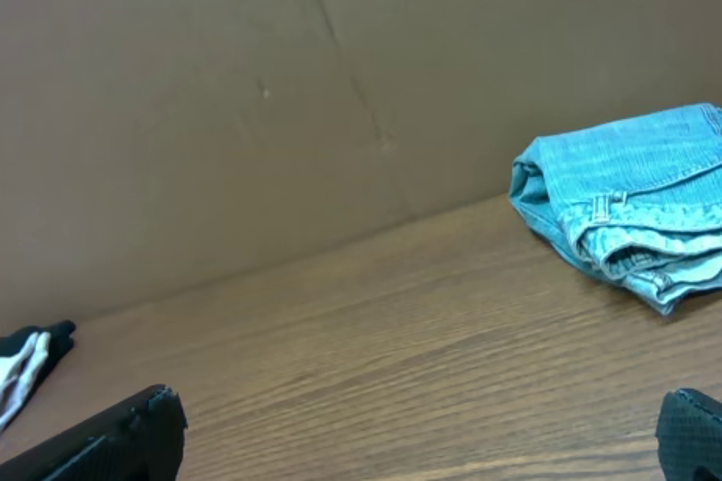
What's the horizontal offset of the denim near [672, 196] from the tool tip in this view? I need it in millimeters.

It's 205 mm to the right.

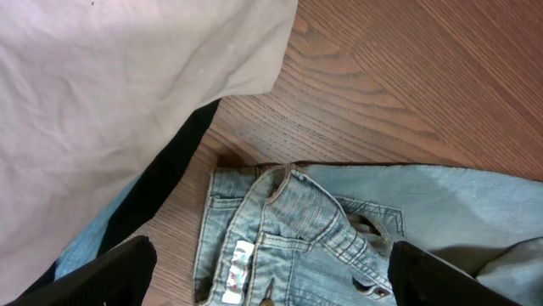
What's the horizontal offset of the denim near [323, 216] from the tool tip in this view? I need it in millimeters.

It's 42 mm to the right.

